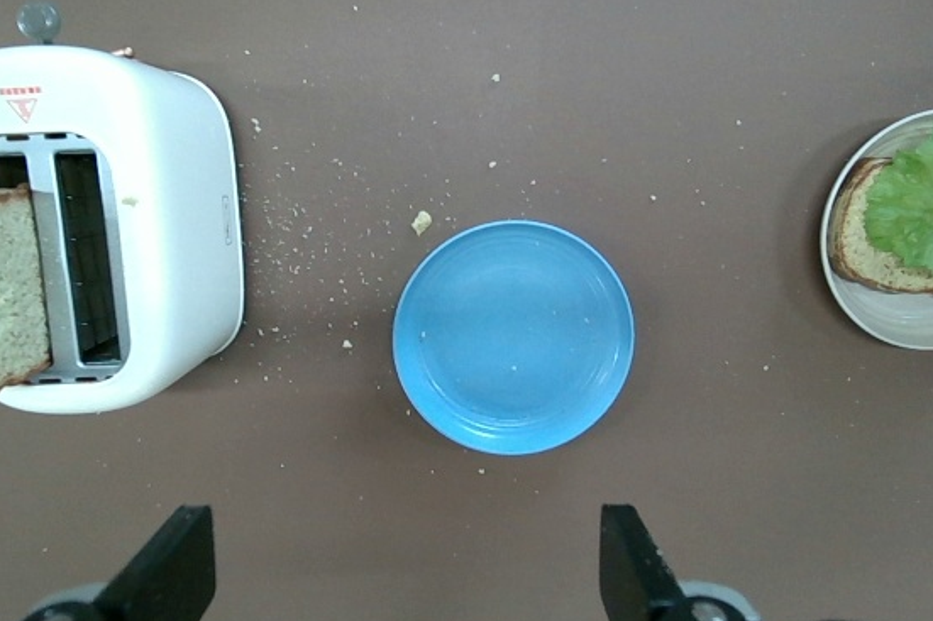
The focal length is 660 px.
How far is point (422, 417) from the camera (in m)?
0.571
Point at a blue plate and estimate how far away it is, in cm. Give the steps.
Position in the image: (515, 318)
Edges: (407, 390), (621, 283)
Apparent size = sqrt((621 - 407)**2 + (390 - 283)**2) = 239 px
Actual size ~ 19.6 cm
Distance = focal length * actual size / apparent size = 660 * 19.6 / 239 = 54.1 cm
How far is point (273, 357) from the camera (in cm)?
56.1
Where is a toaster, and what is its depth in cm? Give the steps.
Position in the image: (119, 144)
Edges: (75, 47), (103, 410)
Apparent size = sqrt((103 - 75)**2 + (410 - 47)**2) = 364 px
Actual size ~ 21.4 cm
Distance = focal length * actual size / apparent size = 660 * 21.4 / 364 = 38.8 cm
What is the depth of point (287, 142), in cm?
53.4
